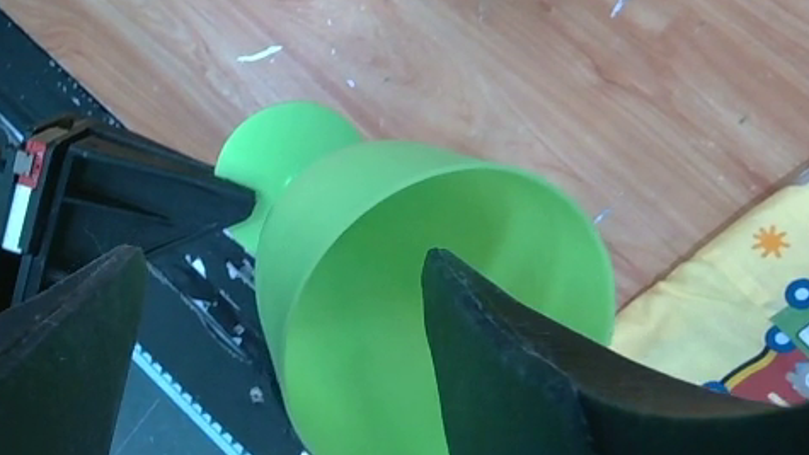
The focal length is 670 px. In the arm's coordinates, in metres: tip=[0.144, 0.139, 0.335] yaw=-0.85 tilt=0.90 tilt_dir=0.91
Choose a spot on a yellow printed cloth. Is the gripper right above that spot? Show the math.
Yellow printed cloth: pixel (751, 319)
Where the gripper would land: (300, 256)
Error right in the image ≈ 0.213 m
Error up in the image ≈ -0.063 m
Image right, in the arm's axes = (cos(yaw), sin(yaw)) = (cos(-0.85), sin(-0.85)) = (0.660, -0.751)
Image up, in the arm's axes = (-sin(yaw), cos(yaw)) = (0.751, 0.660)
Move = error right × image right + error up × image up = 0.213 × (0.660, -0.751) + (-0.063) × (0.751, 0.660) = (0.093, -0.202) m
New position = tip + move = (0.144, 0.139) + (0.093, -0.202) = (0.237, -0.063) m
Distance to move = √(0.093² + (-0.202)²) = 0.222 m
Lined up (within 0.02 m)? 0.222 ≥ 0.02, so no
